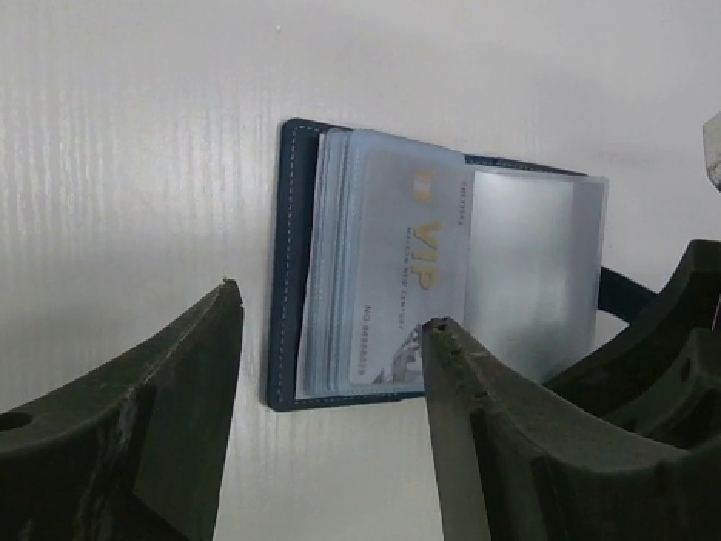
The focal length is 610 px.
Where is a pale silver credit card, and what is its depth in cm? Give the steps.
Position in the image: (412, 259)
Edge pixels: (396, 386), (414, 157)
Apparent size = √((414 - 396)² + (386 - 157)²) = 230 px
True size ≈ 8.6 cm
Depth = focal length × true size / apparent size = 610 × 8.6 / 230 = 22.8 cm
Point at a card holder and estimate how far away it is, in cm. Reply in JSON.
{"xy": [624, 295], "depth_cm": 30.6}
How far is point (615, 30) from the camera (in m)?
0.325
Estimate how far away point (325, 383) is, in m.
0.209
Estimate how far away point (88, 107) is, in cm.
17.5
